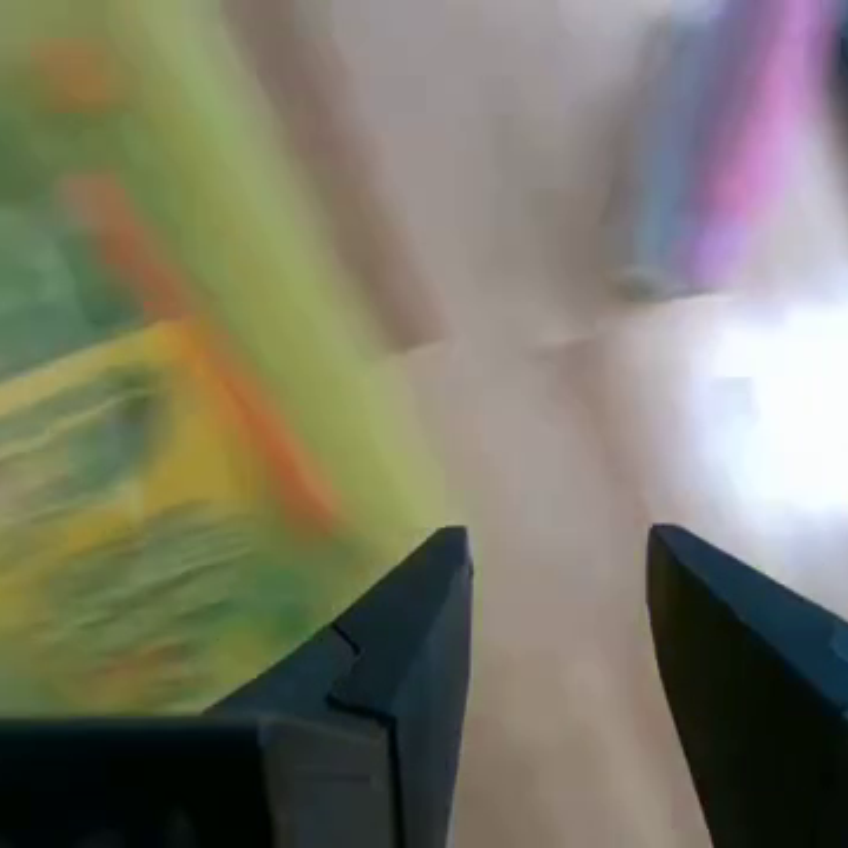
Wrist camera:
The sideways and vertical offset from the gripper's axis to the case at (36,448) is 136mm to the left and 22mm down.
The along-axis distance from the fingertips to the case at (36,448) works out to 96mm.
